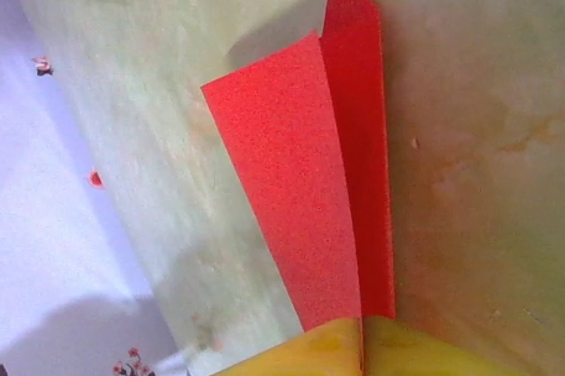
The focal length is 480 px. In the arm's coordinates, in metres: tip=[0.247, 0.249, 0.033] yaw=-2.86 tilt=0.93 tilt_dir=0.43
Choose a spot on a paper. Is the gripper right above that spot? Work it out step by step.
Paper: at (312, 189)
Going straight down, the gripper lands at: (438, 289)
Offset right in the image ≈ -0.041 m
Offset up in the image ≈ 0.006 m
Image right, in the arm's axes = (cos(yaw), sin(yaw)) = (cos(-2.86), sin(-2.86)) = (-0.961, -0.278)
Image up, in the arm's axes = (-sin(yaw), cos(yaw)) = (0.278, -0.961)
Move = offset right * image right + offset up * image up = -0.041 * (-0.961, -0.278) + 0.006 * (0.278, -0.961) = (0.041, 0.006) m
New position = tip + move = (0.247, 0.249) + (0.041, 0.006) = (0.288, 0.255) m
Distance to move = sqrt(0.041^2 + 0.006^2) = 0.041 m
Lined up (within 0.02 m)? 0.041 >= 0.02, so no
